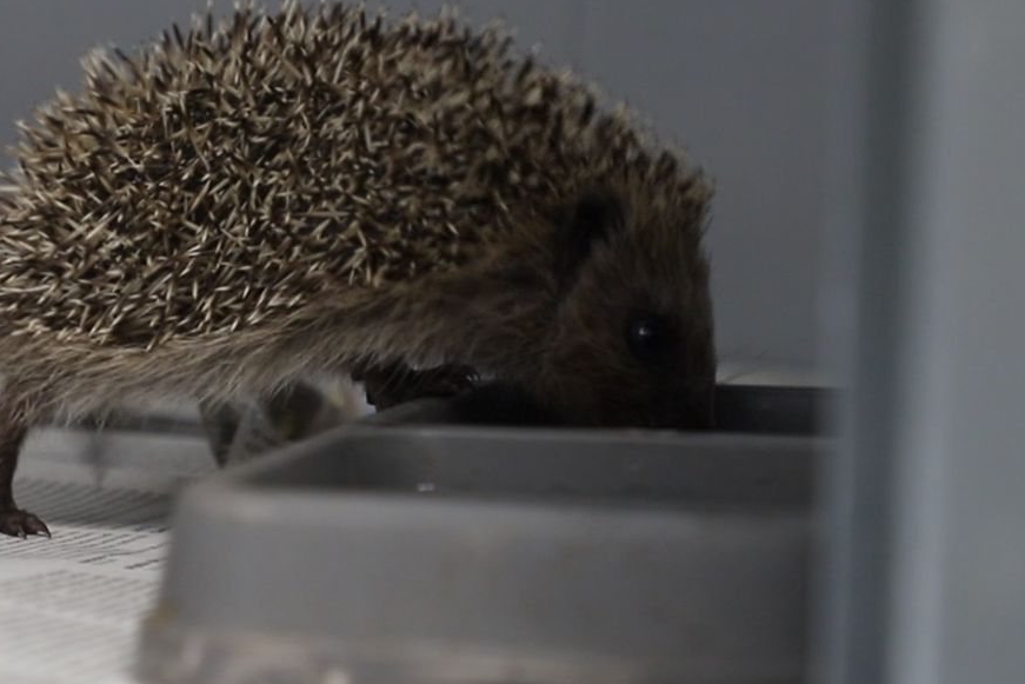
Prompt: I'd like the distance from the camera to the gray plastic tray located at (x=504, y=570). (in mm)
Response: ~544 mm

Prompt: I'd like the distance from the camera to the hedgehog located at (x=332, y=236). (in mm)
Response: ~701 mm

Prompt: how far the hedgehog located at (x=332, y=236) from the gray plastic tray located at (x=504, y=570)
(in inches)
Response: ~6.8 in

